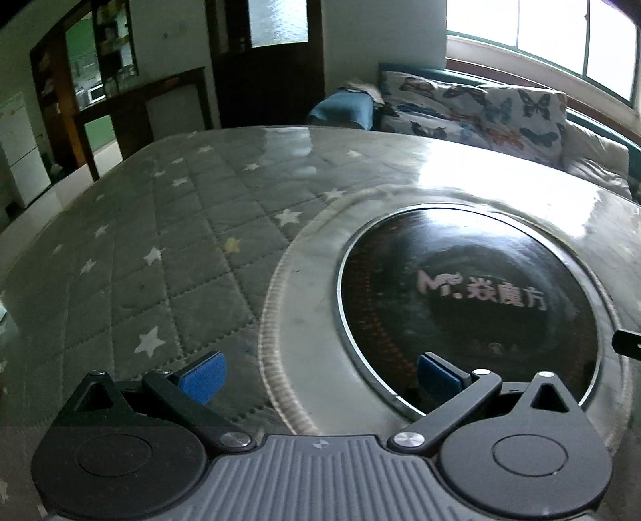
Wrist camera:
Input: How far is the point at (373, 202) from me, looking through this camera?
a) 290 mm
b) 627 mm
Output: a) 290 mm
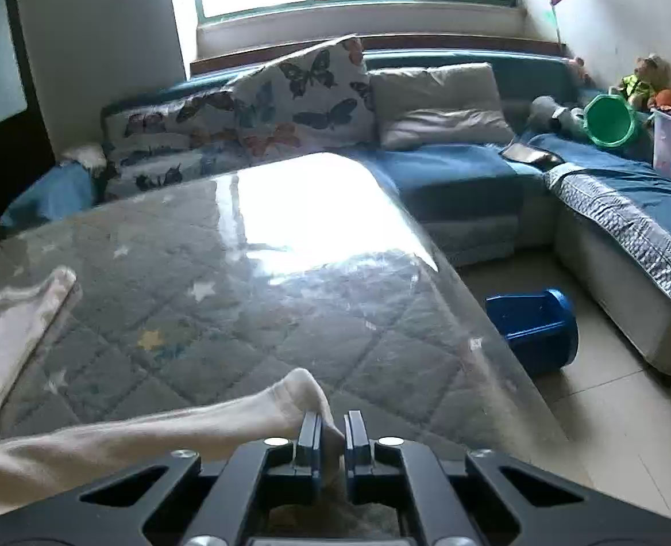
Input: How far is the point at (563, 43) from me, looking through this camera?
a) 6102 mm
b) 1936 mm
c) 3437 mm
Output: b) 1936 mm
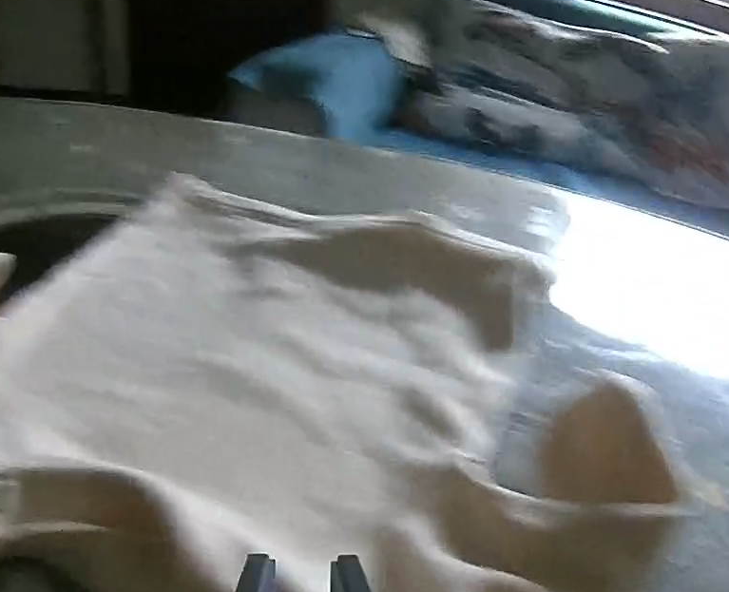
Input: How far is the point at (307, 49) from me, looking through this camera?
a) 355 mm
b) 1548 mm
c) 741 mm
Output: b) 1548 mm
